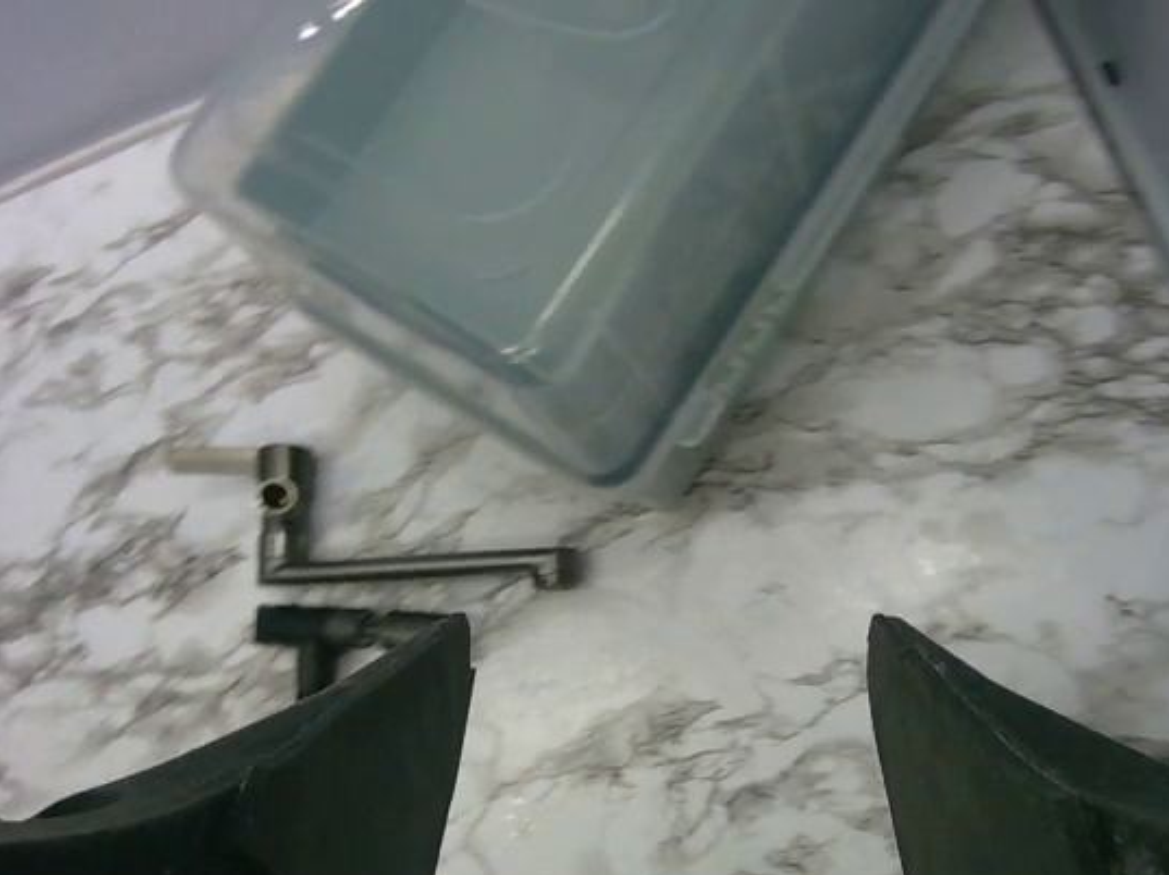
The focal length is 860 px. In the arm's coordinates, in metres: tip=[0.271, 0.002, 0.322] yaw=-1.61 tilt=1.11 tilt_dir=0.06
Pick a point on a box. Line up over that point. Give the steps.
Box: pixel (582, 196)
Where the gripper would land: (812, 697)
Gap right in the image ~ -0.050 m
Gap up in the image ~ 0.154 m
Image right, in the arm's axes = (cos(yaw), sin(yaw)) = (cos(-1.61), sin(-1.61)) = (-0.039, -0.999)
Image up, in the arm's axes = (-sin(yaw), cos(yaw)) = (0.999, -0.039)
Move = gap right * image right + gap up * image up = -0.050 * (-0.039, -0.999) + 0.154 * (0.999, -0.039) = (0.156, 0.044) m
New position = tip + move = (0.271, 0.002) + (0.156, 0.044) = (0.427, 0.046) m
Length of the move = sqrt(0.156**2 + 0.044**2) = 0.162 m
Lined up before the move (within 0.02 m)? 0.162 >= 0.02, so no
